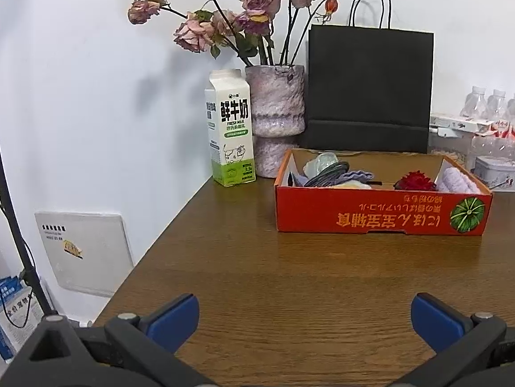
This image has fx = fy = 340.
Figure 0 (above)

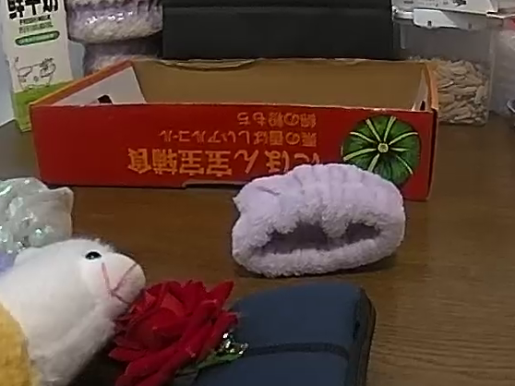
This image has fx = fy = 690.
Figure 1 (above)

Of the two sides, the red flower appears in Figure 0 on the right.
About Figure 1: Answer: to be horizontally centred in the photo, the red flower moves right.
